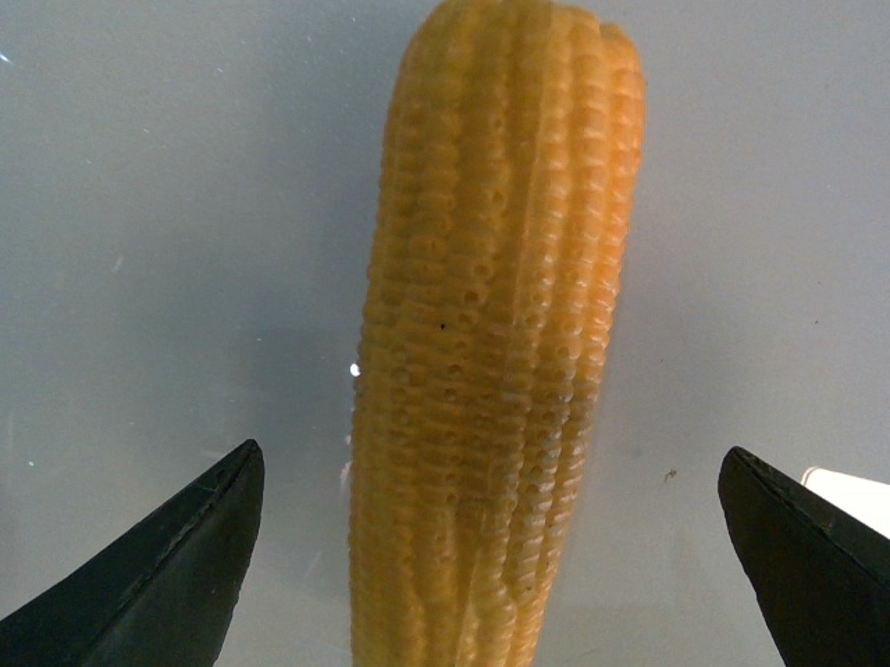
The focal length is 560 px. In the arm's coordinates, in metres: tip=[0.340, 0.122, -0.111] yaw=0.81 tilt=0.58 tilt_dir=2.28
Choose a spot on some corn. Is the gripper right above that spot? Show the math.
Corn: pixel (494, 320)
Spot straight below the gripper: (488, 464)
Error right in the image ≈ -0.002 m
Error up in the image ≈ 0.025 m
Image right, in the arm's axes = (cos(yaw), sin(yaw)) = (cos(0.81), sin(0.81)) = (0.689, 0.724)
Image up, in the arm's axes = (-sin(yaw), cos(yaw)) = (-0.724, 0.689)
Move = error right × image right + error up × image up = -0.002 × (0.689, 0.724) + 0.025 × (-0.724, 0.689) = (-0.019, 0.016) m
Goal = tip + move = (0.340, 0.122) + (-0.019, 0.016) = (0.321, 0.138) m
Distance to move = √((-0.019)² + 0.016²) = 0.025 m
Lined up (within 0.02 m)? 0.025 ≥ 0.02, so no
